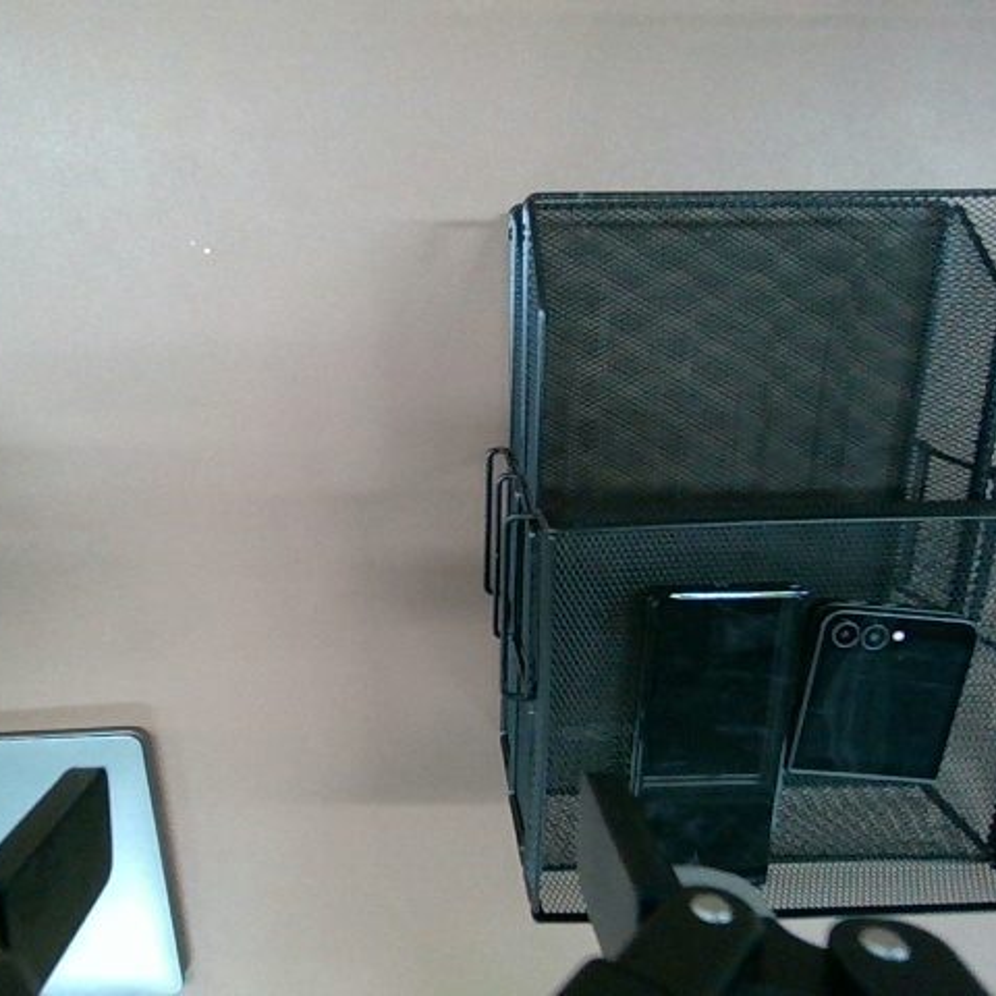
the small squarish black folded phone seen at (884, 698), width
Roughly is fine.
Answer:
7 cm
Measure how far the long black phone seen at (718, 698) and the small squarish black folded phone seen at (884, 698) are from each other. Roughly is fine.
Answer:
7 cm
